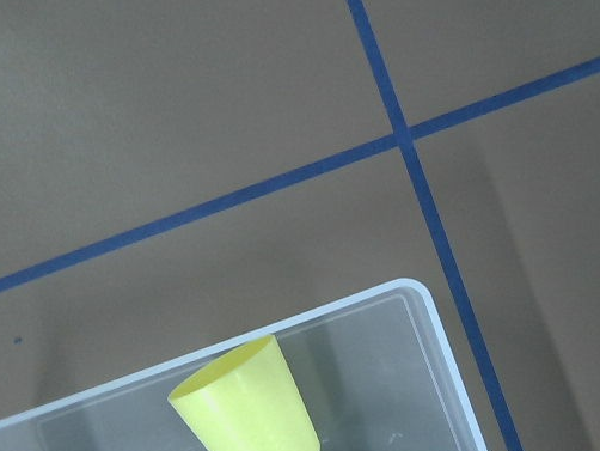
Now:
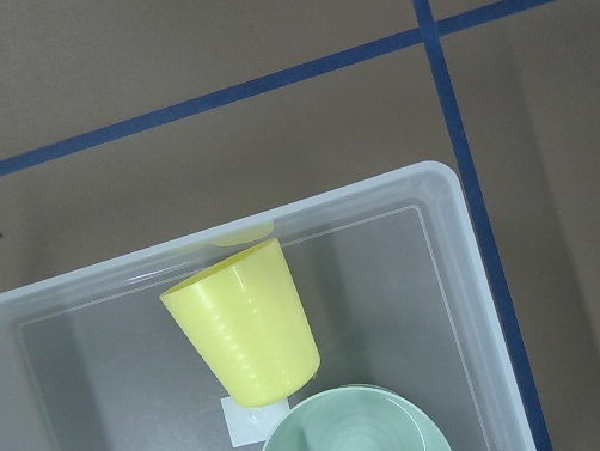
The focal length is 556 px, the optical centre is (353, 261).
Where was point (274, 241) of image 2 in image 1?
[272, 340]
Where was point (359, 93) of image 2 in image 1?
[343, 195]
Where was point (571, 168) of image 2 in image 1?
[542, 253]
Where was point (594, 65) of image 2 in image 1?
[556, 158]
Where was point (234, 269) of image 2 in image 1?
[236, 374]
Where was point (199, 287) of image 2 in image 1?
[204, 392]
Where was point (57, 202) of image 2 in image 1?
[71, 307]
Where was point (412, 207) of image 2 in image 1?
[399, 296]
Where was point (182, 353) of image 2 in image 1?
[191, 442]
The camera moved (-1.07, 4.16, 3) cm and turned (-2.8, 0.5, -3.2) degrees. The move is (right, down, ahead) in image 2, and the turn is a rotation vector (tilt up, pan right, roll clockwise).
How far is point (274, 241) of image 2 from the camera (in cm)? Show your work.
Same point in image 1: (272, 340)
Lens distortion: small
With the camera's turn undone = (272, 340) rotated by (2.8, -0.5, 3.2) degrees = (264, 308)
Shift in y = 308 − 241 = 67 px
Pixels from centre = 308 − 261 = 47 px
Depth = (focal length × move down − pixels from centre × move ahead) / shift = (556 × 4.16 − 47 × 3) / 67 = (2312.96 − 141) / 67 = 2171.96 / 67 = 32.4 cm
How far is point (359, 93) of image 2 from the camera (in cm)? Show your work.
Same point in image 1: (343, 195)
Lens distortion: small
With the camera's turn undone = (343, 195) rotated by (2.8, -0.5, 3.2) degrees = (343, 167)
Shift in y = 167 − 93 = 74 px
Pixels from centre = 167 − 261 = -94 px
Depth = (focal length × move down − pixels from centre × move ahead) / shift = (556 × 4.16 − (-94) × 3) / 74 = (2312.96 − (-282)) / 74 = 2594.96 / 74 = 35.1 cm
